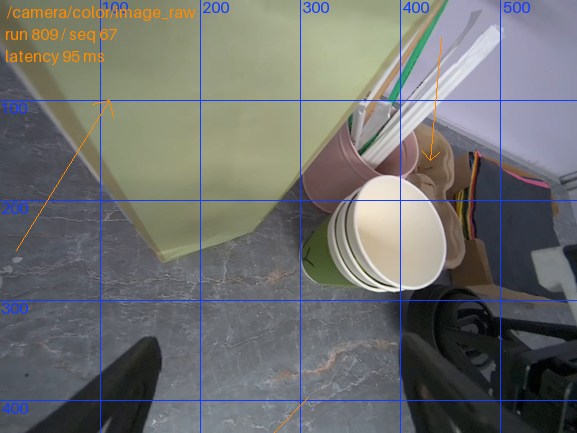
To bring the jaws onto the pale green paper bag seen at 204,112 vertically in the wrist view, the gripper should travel 7.9 centimeters up.
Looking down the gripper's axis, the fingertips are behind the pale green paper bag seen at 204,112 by 2.5 centimeters.
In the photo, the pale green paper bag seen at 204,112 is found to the left of the gripper.
